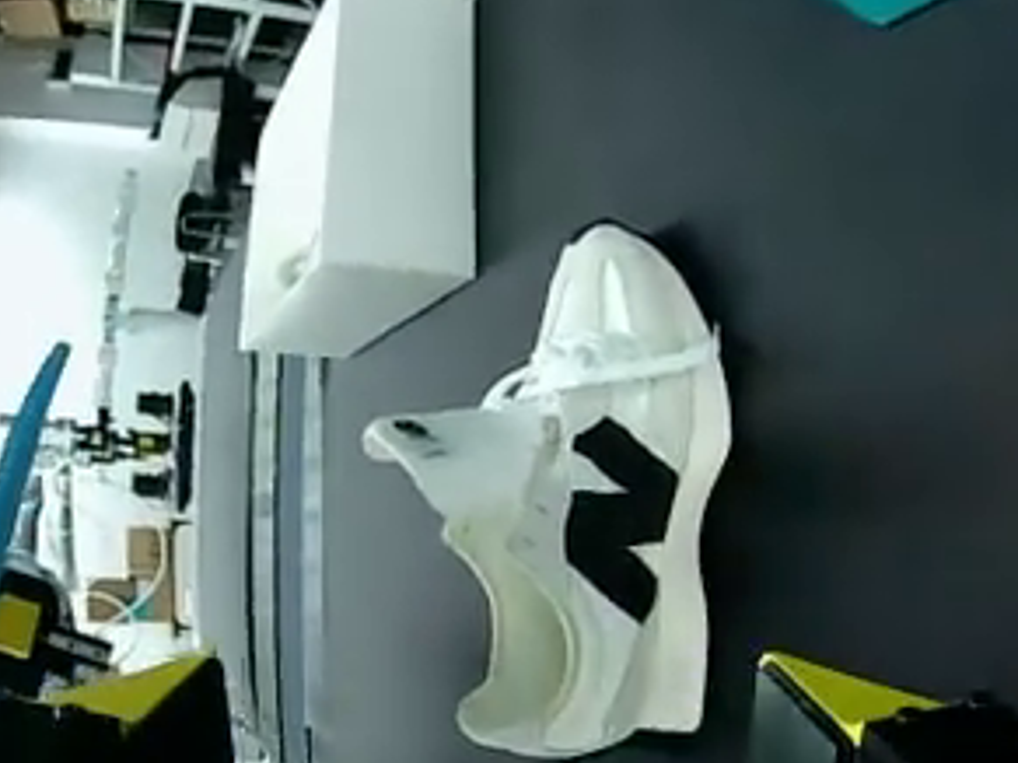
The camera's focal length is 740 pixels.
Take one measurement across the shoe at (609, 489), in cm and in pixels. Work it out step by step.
True size ≈ 15.1 cm
Endpoints: (449, 545), (724, 451)
Apparent size = sqrt((724 - 449)^2 + (545 - 451)^2) = 291 px
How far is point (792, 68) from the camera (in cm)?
33.0
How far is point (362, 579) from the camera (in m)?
0.866
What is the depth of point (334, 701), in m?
0.971
